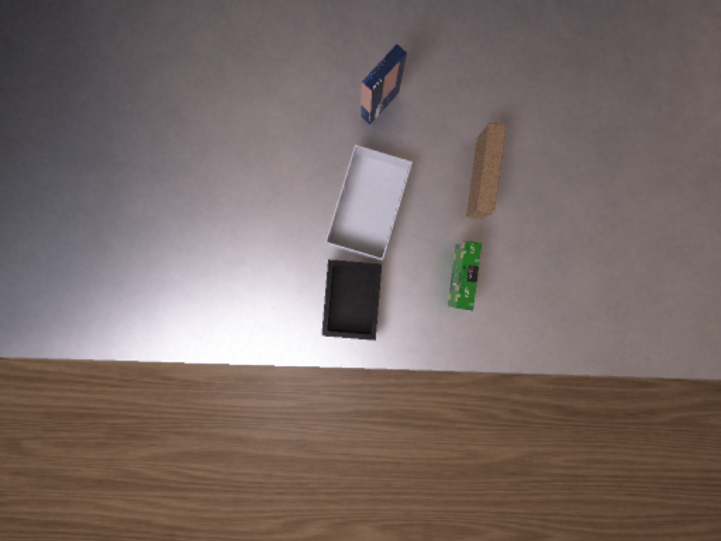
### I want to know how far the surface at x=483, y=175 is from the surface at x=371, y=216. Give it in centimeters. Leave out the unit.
14.7

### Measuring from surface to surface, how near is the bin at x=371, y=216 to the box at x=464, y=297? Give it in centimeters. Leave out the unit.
8.5

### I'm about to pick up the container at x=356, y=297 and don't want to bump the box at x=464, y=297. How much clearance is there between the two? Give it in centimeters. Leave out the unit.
9.0

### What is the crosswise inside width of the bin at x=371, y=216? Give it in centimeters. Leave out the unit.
7.1

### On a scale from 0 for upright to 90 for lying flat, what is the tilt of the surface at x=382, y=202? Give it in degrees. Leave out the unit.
90

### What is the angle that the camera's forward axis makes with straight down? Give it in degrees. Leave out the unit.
2

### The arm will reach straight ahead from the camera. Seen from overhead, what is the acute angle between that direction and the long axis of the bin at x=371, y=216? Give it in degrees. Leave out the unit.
16

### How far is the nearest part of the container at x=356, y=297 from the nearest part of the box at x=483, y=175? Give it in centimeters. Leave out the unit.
12.7

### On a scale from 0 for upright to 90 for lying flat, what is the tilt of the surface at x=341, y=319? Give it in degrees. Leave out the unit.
90

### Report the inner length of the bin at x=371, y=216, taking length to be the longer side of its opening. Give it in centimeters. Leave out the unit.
12.3

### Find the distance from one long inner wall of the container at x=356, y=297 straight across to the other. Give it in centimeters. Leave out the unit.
5.3

